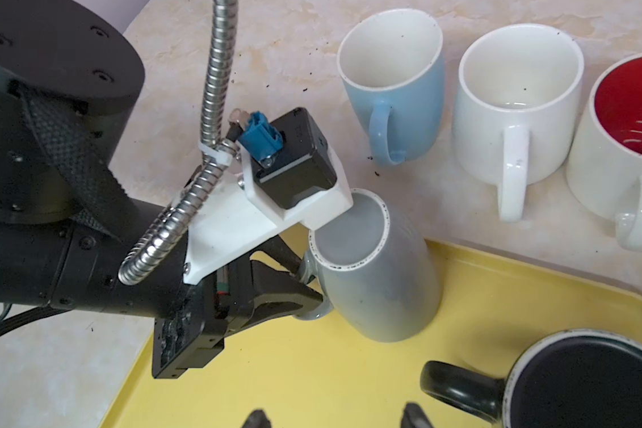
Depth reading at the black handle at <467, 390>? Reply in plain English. I'd estimate 0.196 m.
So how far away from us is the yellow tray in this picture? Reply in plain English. Looks like 0.294 m.
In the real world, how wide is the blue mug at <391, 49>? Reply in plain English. 0.072 m, roughly.
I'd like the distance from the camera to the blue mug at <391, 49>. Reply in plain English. I'd say 0.332 m.
